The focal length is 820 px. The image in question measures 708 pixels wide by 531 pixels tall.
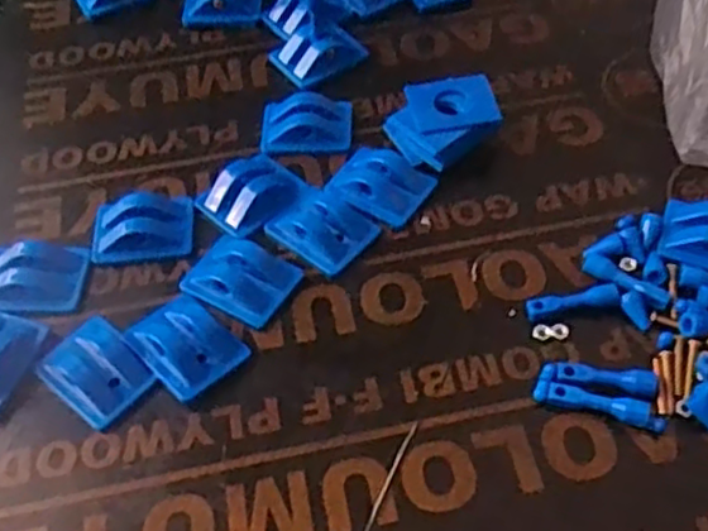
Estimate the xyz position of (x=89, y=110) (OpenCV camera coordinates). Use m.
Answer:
(-0.140, -0.082, 0.439)

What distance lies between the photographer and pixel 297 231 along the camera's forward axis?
37.0 centimetres

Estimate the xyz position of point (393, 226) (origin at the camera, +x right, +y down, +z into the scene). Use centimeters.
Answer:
(1.8, -1.8, 37.5)

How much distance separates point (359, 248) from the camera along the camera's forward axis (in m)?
0.368

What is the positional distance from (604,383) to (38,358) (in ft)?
0.742

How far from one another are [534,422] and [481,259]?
0.081m

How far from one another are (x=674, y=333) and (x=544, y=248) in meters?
0.068

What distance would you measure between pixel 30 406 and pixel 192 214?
0.111 metres

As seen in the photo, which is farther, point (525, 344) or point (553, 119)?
point (553, 119)

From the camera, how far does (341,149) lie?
40.7 cm

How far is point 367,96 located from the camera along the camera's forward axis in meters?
0.431

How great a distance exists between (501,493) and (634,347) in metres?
0.085

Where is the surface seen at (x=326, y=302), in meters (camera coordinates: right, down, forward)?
(-0.012, 0.016, 0.353)

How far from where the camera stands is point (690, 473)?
29.7cm

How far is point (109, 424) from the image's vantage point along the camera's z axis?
0.322 metres

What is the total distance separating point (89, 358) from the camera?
333mm

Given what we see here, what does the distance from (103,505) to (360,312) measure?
0.409 feet

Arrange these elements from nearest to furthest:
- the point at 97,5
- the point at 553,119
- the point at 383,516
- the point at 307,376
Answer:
the point at 383,516 < the point at 307,376 < the point at 553,119 < the point at 97,5

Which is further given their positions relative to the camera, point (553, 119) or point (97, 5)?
point (97, 5)

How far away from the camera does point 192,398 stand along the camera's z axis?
0.324 m

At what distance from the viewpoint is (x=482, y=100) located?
0.400 m

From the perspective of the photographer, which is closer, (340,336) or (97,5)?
(340,336)

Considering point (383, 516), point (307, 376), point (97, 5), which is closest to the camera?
point (383, 516)
